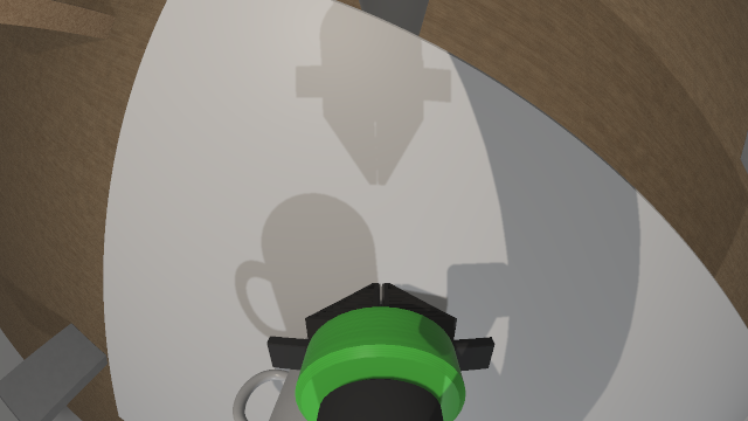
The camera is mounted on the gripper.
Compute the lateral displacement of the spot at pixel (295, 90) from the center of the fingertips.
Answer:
6.0 centimetres left
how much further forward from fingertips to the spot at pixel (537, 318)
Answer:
5.0 centimetres
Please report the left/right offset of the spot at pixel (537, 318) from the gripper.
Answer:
13.7 centimetres right
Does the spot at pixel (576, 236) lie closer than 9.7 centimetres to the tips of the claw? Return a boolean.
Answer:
false
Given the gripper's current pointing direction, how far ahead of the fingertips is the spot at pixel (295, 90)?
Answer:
6.0 centimetres
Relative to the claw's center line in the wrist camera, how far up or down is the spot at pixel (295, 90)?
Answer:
11.9 centimetres up
